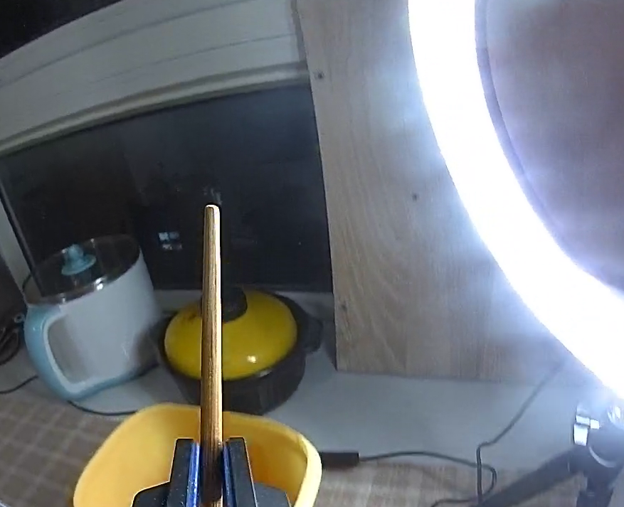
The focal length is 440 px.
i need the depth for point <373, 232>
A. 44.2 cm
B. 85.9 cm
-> A.
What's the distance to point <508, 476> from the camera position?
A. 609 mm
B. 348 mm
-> B.
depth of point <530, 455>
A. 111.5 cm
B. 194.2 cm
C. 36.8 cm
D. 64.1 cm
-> C.
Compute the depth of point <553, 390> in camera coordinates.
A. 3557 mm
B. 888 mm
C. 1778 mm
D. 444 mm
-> D.
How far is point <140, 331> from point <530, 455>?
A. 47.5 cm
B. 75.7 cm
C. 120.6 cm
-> A.
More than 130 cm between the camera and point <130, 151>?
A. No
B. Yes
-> A.
